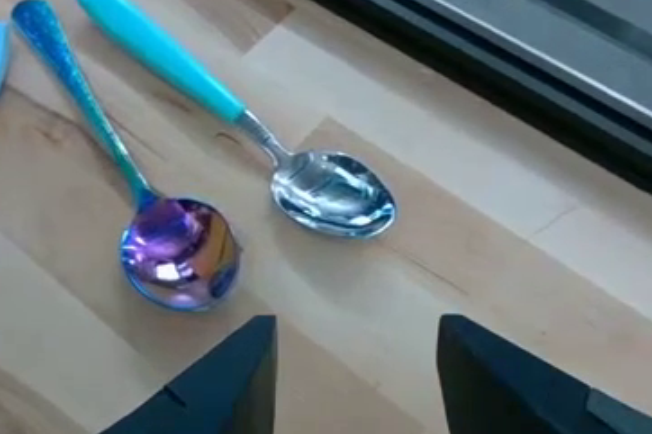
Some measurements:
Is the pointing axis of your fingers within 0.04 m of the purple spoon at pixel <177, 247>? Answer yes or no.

No

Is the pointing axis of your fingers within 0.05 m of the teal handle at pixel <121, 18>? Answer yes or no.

No

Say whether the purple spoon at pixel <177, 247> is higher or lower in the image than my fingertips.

Higher

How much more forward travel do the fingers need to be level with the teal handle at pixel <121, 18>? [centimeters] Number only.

20.5

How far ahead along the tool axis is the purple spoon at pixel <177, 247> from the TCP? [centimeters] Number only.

10.4

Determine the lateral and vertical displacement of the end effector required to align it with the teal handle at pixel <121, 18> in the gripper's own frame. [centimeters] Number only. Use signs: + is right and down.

[-10.4, -6.0]

